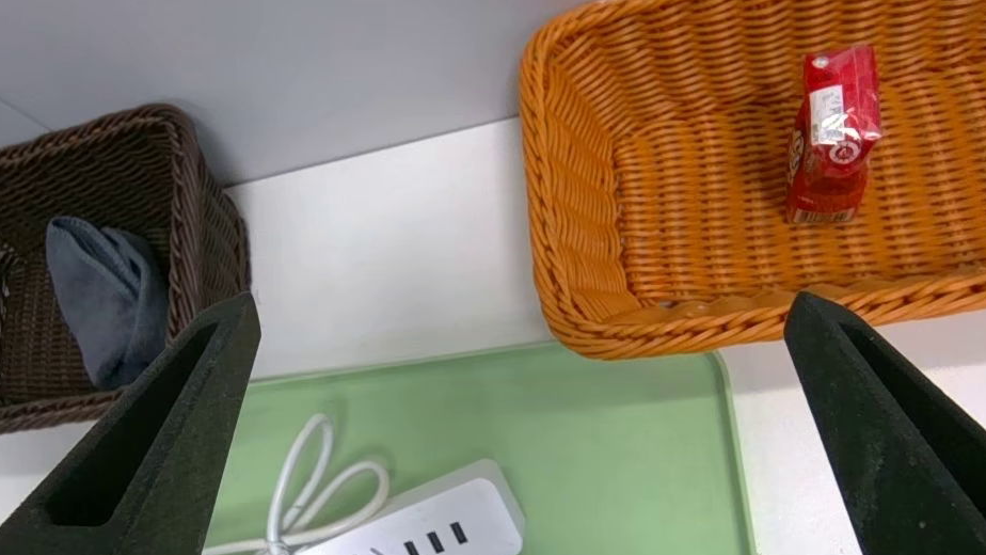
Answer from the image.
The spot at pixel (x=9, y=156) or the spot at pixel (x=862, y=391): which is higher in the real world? The spot at pixel (x=862, y=391)
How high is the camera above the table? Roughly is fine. 41 cm
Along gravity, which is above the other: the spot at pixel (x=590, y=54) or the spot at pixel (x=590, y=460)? The spot at pixel (x=590, y=54)
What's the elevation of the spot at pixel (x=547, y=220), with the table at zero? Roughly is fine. 9 cm
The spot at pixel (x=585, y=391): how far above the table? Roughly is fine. 0 cm
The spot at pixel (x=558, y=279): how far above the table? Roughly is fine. 9 cm
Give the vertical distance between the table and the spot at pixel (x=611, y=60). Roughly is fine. 6 cm
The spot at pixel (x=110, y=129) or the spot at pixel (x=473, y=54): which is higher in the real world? The spot at pixel (x=110, y=129)
